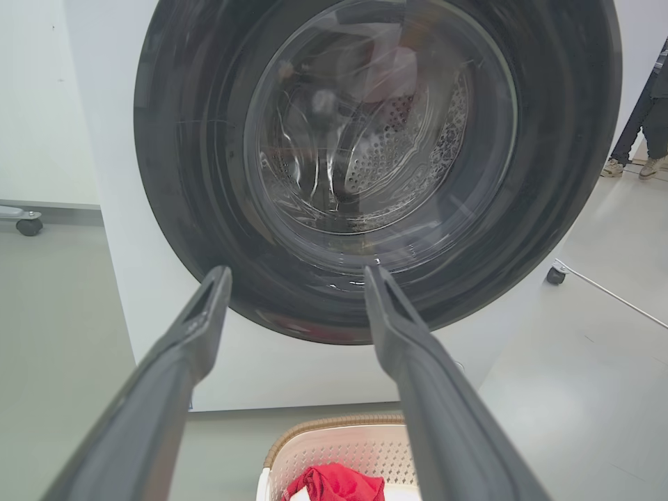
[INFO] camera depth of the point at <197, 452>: 50.0cm
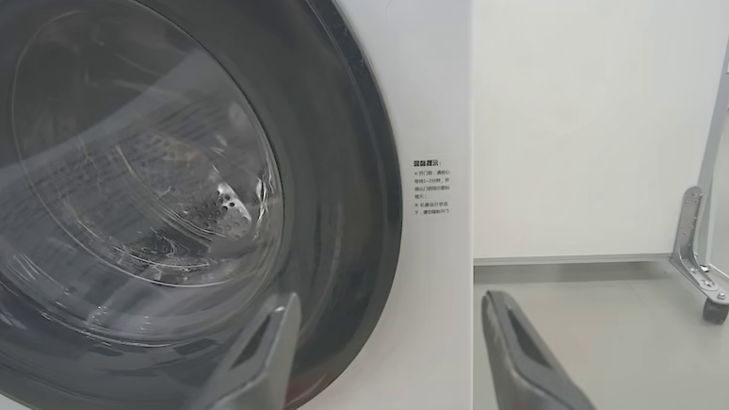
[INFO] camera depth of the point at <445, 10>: 36.2cm
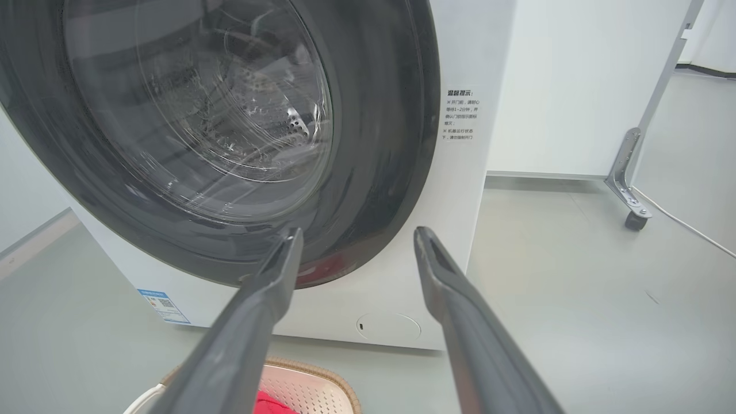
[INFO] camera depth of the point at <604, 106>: 76.1cm
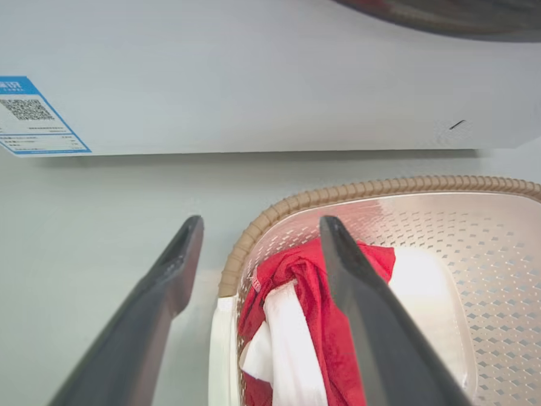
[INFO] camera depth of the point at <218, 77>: 21.4cm
